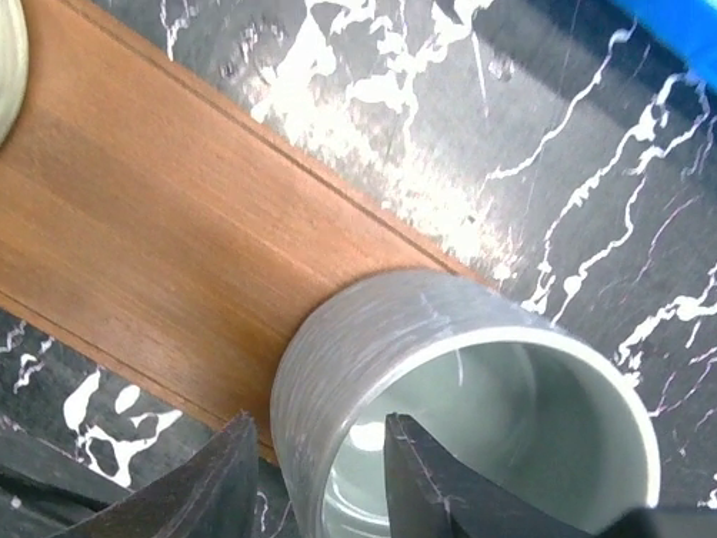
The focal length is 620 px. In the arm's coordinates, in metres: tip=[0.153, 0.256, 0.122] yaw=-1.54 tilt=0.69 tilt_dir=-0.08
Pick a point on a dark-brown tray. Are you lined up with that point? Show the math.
Dark-brown tray: at (153, 241)
Going straight down, the gripper lands at: (291, 389)
Error right in the picture ~ -0.044 m
Error up in the picture ~ 0.040 m
Picture right, in the arm's axes = (cos(yaw), sin(yaw)) = (cos(-1.54), sin(-1.54)) = (0.031, -1.000)
Picture up, in the arm's axes = (-sin(yaw), cos(yaw)) = (1.000, 0.031)
Move = error right * picture right + error up * picture up = -0.044 * (0.031, -1.000) + 0.040 * (1.000, 0.031) = (0.039, 0.045) m
New position = tip + move = (0.153, 0.256) + (0.039, 0.045) = (0.192, 0.301) m
Length of the move = sqrt(0.039**2 + 0.045**2) = 0.060 m
Lined up (within 0.02 m)? 0.060 >= 0.02, so no
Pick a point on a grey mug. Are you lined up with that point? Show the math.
Grey mug: at (466, 413)
Going straight down, the gripper lands at: (291, 389)
Error right in the picture ~ 0.073 m
Error up in the picture ~ -0.028 m
Picture right, in the arm's axes = (cos(yaw), sin(yaw)) = (cos(-1.54), sin(-1.54)) = (0.031, -1.000)
Picture up, in the arm's axes = (-sin(yaw), cos(yaw)) = (1.000, 0.031)
Move = error right * picture right + error up * picture up = 0.073 * (0.031, -1.000) + (-0.028) * (1.000, 0.031) = (-0.026, -0.074) m
New position = tip + move = (0.153, 0.256) + (-0.026, -0.074) = (0.127, 0.182) m
Length of the move = sqrt((-0.026)**2 + (-0.074)**2) = 0.078 m
Lined up (within 0.02 m)? 0.078 >= 0.02, so no
